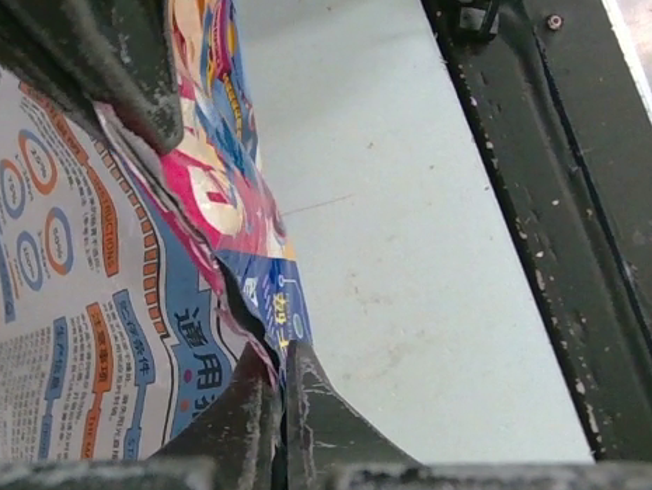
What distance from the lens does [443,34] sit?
1.444 ft

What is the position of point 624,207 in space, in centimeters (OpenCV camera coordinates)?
(20.9, -2.6, 43.5)

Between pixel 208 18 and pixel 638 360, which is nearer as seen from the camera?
pixel 208 18

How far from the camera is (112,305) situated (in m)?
0.194

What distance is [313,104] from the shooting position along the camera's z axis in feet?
1.391

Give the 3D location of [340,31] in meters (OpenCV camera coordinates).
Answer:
(0.009, -0.149, 0.433)

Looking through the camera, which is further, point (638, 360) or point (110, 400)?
point (638, 360)

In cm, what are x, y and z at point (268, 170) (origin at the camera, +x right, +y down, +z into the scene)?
(-4.0, -5.0, 41.4)

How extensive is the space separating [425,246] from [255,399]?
0.331 metres

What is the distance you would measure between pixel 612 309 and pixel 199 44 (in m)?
0.336

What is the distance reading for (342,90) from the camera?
42.8 centimetres

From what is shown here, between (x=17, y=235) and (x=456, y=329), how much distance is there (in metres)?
0.284

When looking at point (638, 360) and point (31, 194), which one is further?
point (638, 360)

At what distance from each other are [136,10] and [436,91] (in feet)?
1.125

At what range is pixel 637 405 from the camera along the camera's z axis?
420mm

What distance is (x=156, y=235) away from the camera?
0.169 metres

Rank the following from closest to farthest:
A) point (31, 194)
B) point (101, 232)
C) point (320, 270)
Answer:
point (101, 232) < point (31, 194) < point (320, 270)

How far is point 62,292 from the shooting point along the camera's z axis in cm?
21.9

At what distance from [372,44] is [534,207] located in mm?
161

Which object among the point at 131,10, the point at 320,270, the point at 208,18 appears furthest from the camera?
the point at 320,270

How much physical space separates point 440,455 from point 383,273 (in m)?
0.129

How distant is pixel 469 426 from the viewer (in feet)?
1.337

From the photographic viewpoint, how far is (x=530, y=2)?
1.466 feet
